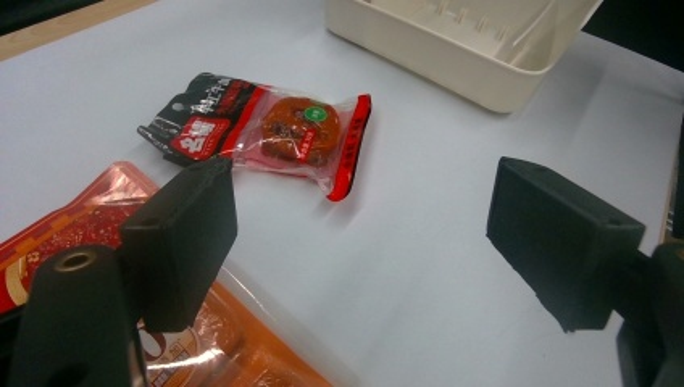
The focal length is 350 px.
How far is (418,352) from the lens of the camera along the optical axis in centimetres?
19.4

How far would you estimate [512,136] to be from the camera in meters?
0.306

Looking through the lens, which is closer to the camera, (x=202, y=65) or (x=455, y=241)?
(x=455, y=241)

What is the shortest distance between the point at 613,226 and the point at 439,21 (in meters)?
0.397

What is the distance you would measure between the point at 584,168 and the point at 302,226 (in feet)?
0.791

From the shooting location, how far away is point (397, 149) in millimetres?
283

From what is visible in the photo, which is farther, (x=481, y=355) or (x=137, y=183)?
(x=137, y=183)

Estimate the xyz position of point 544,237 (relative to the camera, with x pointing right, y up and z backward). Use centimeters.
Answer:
(4.7, -1.0, -8.2)

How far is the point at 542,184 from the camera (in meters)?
0.084

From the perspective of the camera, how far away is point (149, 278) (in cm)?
7.1

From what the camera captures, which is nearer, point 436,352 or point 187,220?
point 187,220

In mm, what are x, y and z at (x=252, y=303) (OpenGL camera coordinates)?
(-51, -63, -200)

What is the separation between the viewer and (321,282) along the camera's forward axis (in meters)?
0.211

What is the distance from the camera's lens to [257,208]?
237 millimetres

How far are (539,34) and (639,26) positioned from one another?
0.623 feet

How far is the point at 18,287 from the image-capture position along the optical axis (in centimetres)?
18.7

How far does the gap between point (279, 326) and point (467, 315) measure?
0.361ft

